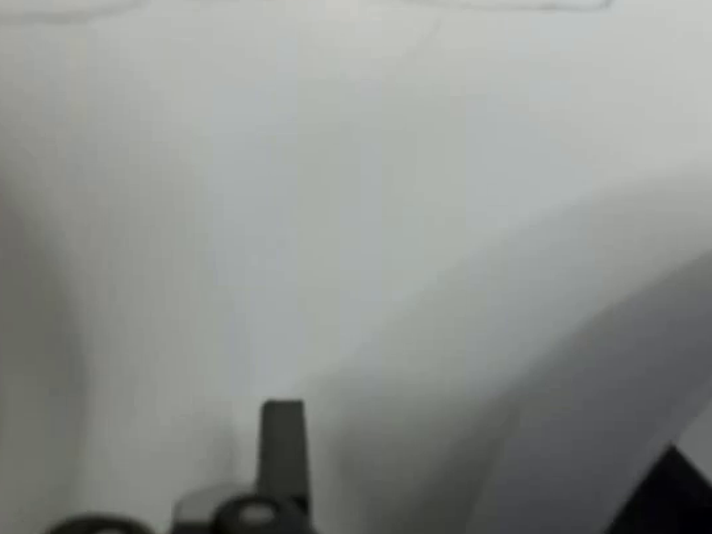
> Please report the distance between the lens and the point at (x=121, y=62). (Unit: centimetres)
16.8 cm
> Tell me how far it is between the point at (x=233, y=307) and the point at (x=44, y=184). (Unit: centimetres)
4.1 cm
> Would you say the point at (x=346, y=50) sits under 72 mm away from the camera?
No
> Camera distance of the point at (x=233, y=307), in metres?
0.182 m
